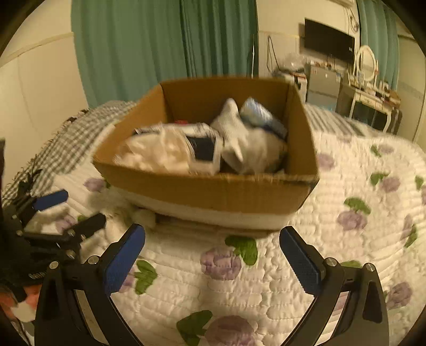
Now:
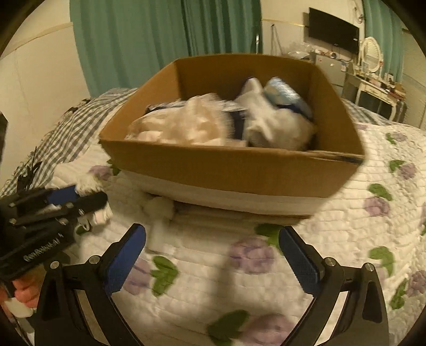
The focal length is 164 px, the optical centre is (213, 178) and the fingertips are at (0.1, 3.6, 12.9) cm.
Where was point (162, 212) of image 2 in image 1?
[146, 223]
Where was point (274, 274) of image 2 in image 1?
[238, 281]
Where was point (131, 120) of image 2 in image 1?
[120, 142]
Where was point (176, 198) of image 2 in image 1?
[157, 211]
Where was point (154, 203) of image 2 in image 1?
[139, 214]
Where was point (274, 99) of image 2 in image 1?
[250, 119]
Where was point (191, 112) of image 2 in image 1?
[163, 141]
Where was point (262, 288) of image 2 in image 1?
[227, 292]
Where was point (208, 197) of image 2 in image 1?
[181, 211]
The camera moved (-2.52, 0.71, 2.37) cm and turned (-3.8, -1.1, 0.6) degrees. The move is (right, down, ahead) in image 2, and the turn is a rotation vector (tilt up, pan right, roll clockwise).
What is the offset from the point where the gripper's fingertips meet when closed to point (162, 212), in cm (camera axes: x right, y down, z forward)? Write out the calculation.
Match in image 1: (146, 223)
Lens distortion: too large to triangulate
Depth ≈ 16.5 cm
Right of the camera ≈ -5.3 cm
Down from the camera ≈ 3.7 cm
Offset = (right, down, depth) − fingertips = (-5.3, 3.7, 16.5) − (0.1, 3.6, 12.9) = (-5.4, 0.1, 3.6) cm
Between the fingers? no
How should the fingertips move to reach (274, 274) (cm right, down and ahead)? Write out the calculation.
Match in image 1: (238, 281)
Lens distortion: too large to triangulate
Depth ≈ 12.1 cm
Right of the camera ≈ 5.5 cm
Down from the camera ≈ 8.7 cm
Offset = (right, down, depth) − fingertips = (5.5, 8.7, 12.1) − (0.1, 3.6, 12.9) = (5.4, 5.1, -0.8) cm
Between the fingers? no
